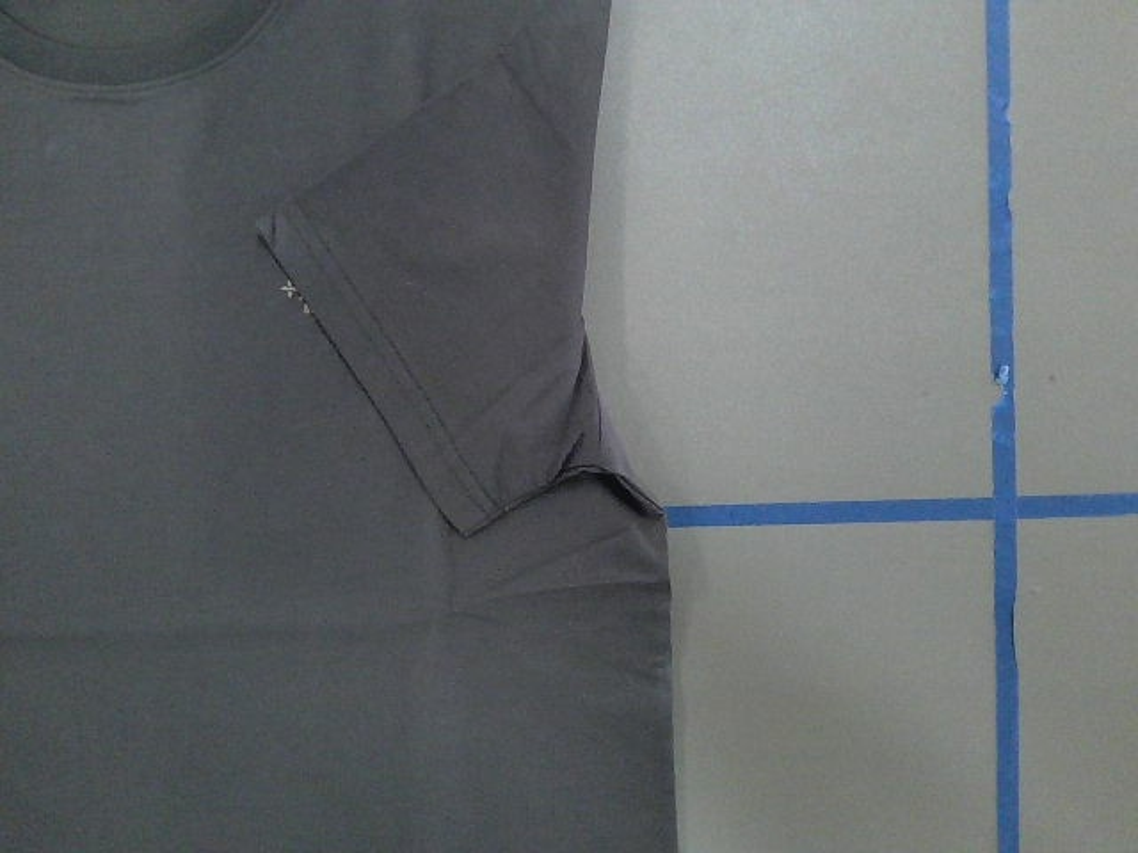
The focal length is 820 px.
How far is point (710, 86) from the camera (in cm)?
36.9
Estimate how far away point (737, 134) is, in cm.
36.9
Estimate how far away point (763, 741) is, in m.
0.374
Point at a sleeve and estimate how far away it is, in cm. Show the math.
Pixel: (432, 253)
Edges: (431, 98), (476, 531)
Span in pixels = √((476 − 431)² + (531 − 98)²) = 435 px
True span ≈ 19.9 cm
Depth = focal length × true span / span in pixels = 820 × 19.9 / 435 = 37.5 cm
